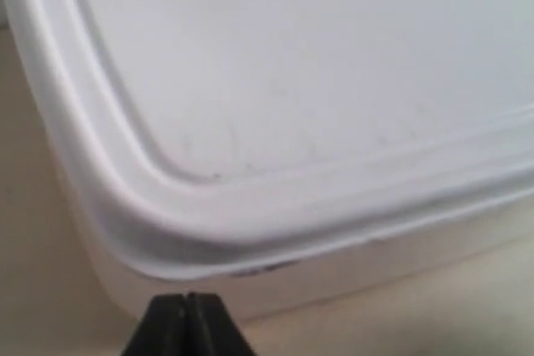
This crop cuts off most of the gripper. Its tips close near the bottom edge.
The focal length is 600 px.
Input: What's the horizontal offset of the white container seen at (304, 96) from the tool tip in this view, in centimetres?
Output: 2.5 to the right
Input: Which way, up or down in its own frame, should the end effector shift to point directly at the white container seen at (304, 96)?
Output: up
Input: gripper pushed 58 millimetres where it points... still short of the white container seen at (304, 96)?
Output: No
